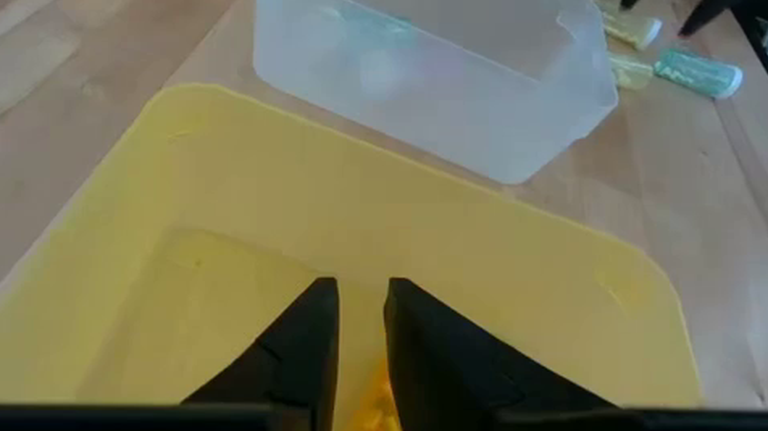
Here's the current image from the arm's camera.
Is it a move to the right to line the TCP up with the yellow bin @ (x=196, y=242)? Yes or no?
no
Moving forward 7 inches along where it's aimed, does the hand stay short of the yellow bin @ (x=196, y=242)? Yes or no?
no
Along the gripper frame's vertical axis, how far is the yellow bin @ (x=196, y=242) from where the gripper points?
down by 1.2 inches
